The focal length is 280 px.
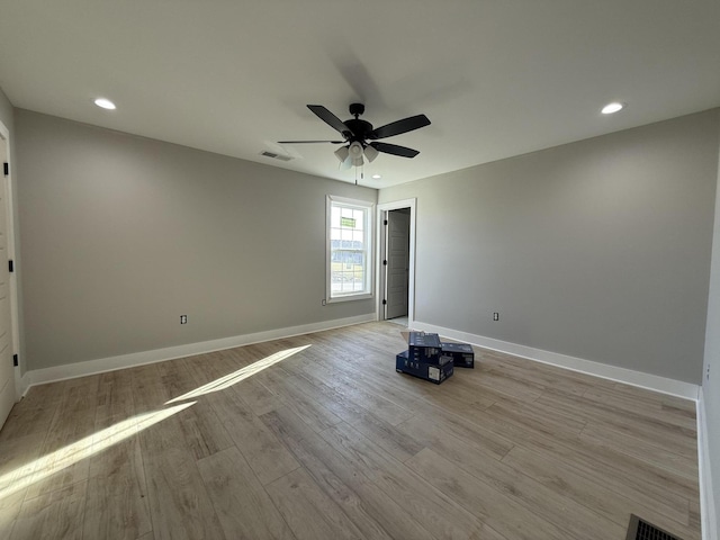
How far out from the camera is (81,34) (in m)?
1.75

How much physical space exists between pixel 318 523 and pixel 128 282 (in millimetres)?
3266

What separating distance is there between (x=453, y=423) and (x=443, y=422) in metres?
0.08

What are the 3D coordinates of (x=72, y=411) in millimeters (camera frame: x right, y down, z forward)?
(-2396, 1177, 2338)

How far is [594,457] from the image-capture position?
186 cm

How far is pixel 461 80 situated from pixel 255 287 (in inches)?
140

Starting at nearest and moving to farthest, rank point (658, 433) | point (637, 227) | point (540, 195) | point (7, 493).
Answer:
1. point (7, 493)
2. point (658, 433)
3. point (637, 227)
4. point (540, 195)

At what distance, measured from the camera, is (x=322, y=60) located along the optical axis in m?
1.95

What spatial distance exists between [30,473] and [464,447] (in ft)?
8.87

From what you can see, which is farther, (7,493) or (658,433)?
(658,433)

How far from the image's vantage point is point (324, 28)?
168 cm

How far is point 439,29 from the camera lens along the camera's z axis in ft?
5.53

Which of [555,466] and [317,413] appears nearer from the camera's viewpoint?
[555,466]

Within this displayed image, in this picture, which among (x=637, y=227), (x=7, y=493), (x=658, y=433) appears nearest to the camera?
(x=7, y=493)

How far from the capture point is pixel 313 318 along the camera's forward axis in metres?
4.83

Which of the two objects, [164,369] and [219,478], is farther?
[164,369]

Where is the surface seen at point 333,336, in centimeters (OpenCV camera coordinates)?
(-43, 108, 452)

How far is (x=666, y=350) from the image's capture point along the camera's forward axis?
2.75 m

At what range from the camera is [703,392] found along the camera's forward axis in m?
2.36

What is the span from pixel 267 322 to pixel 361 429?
2.66 meters

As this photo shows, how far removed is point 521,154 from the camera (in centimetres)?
369

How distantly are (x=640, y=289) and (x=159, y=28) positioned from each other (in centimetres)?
459

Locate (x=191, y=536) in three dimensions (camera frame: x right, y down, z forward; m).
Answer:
(-0.79, 1.24, 1.31)
